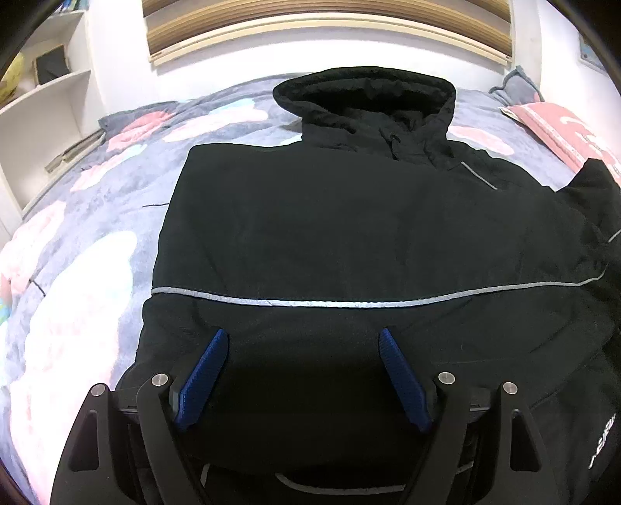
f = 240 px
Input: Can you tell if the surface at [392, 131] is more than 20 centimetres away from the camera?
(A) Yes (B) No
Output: (A)
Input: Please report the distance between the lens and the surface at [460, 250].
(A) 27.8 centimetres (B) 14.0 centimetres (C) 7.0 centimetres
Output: (B)
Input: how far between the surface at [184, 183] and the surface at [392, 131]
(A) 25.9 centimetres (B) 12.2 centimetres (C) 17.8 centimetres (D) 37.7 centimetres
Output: (A)
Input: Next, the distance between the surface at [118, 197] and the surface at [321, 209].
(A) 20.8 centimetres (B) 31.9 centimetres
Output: (B)
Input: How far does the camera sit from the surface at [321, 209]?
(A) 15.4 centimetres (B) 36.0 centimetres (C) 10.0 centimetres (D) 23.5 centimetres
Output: (A)
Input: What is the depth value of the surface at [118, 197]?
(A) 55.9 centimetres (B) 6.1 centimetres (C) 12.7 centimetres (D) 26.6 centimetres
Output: (D)
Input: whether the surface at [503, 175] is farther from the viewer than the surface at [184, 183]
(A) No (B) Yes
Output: (B)
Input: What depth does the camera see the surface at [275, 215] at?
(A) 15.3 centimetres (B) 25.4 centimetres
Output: (A)
